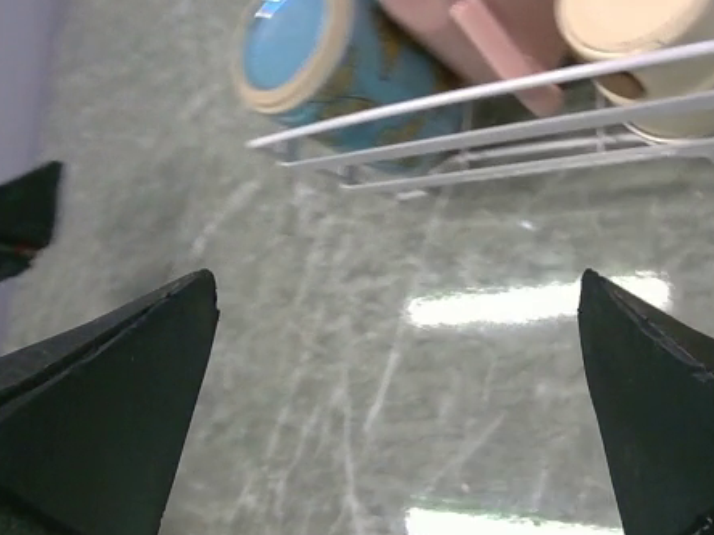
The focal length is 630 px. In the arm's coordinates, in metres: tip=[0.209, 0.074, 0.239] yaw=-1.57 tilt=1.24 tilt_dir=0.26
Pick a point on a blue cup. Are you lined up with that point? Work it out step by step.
Blue cup: pixel (324, 55)
Spot straight below the gripper: (677, 344)
Offset right in the picture ≈ -0.107 m
Offset up in the picture ≈ 0.131 m
Picture right, in the arm's axes = (cos(yaw), sin(yaw)) = (cos(-1.57), sin(-1.57)) = (0.001, -1.000)
Picture up, in the arm's axes = (-sin(yaw), cos(yaw)) = (1.000, 0.001)
Move = offset right * picture right + offset up * picture up = -0.107 * (0.001, -1.000) + 0.131 * (1.000, 0.001) = (0.131, 0.107) m
Goal = tip + move = (0.209, 0.074) + (0.131, 0.107) = (0.340, 0.181) m
Length of the move = sqrt(0.131^2 + 0.107^2) = 0.169 m
Lined up (within 0.02 m)? 0.169 >= 0.02, so no
